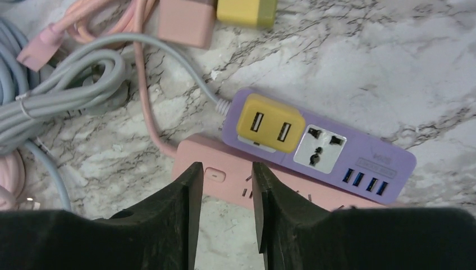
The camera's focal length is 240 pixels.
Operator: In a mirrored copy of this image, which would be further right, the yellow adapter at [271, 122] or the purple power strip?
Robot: the yellow adapter
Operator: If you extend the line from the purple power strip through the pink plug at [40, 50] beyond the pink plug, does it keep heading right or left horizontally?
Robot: left
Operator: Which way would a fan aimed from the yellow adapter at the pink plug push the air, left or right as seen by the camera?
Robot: left
